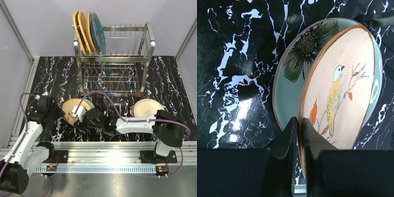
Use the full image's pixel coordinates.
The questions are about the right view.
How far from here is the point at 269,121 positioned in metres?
0.232

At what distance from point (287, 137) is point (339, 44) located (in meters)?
0.101

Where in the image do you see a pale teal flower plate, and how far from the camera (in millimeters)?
[290, 78], 188 millimeters

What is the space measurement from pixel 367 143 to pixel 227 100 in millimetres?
301

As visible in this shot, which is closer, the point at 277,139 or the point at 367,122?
the point at 277,139

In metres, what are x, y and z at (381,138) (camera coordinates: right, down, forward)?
(0.203, 0.094, 0.363)

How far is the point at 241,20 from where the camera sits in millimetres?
181

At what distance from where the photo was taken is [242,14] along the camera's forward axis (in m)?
0.180

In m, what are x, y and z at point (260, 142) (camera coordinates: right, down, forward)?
(-0.051, 0.064, 0.235)

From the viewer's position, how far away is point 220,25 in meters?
0.175

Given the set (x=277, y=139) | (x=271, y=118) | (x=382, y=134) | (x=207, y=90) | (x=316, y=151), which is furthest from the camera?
(x=382, y=134)

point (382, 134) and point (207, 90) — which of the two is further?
point (382, 134)

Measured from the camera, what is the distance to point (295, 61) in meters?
0.186

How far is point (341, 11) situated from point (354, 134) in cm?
17.7

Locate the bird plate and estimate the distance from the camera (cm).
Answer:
[344, 90], 18.0 cm

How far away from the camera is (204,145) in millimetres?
204

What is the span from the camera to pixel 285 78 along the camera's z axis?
0.191 metres

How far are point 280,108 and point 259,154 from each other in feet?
0.537

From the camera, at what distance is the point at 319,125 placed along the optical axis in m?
0.188
